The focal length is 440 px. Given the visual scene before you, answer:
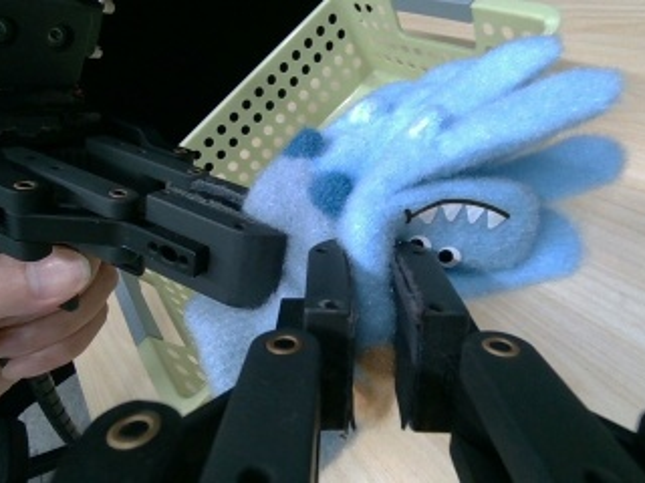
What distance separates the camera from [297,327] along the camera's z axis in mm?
81

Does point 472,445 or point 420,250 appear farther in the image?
point 420,250

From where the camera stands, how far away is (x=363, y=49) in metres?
0.400

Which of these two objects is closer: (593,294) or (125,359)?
(593,294)

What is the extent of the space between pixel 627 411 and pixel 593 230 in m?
0.098

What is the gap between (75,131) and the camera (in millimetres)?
160

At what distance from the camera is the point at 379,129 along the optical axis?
0.105 m

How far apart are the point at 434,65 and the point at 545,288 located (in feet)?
0.645

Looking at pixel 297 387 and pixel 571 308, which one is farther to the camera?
pixel 571 308

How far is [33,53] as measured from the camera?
0.154m

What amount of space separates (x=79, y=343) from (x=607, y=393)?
243 millimetres

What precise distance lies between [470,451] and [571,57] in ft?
1.133

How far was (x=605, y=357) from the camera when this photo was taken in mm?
213

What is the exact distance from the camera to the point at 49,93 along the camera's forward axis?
0.546 ft

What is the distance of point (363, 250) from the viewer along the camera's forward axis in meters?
0.092

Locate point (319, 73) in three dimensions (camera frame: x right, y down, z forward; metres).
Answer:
(-0.003, -0.151, 0.391)

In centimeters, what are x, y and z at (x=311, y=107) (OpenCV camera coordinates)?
(-1.0, -12.3, 40.3)

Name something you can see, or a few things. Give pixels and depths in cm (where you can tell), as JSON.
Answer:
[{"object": "gloves", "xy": [460, 170]}, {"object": "perforated basket", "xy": [319, 83], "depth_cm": 39.6}]
